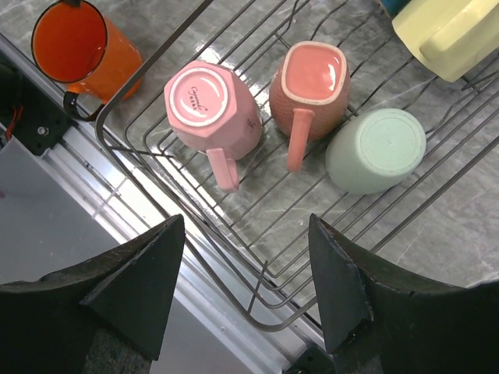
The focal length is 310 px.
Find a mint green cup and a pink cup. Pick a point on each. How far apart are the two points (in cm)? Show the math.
Mint green cup: pixel (376, 149), depth ≈ 23.1 cm
Pink cup: pixel (308, 82), depth ≈ 24.1 cm
Difference across the image ≈ 7.4 cm
Depth difference = 24.1 - 23.1 = 1.0 cm
Straight-line distance = √(difference across the image² + depth difference²) = √(7.4² + 1.0²) = 7.5 cm
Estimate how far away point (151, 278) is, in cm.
10.3
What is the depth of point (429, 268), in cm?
34.6
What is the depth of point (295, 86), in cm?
24.2
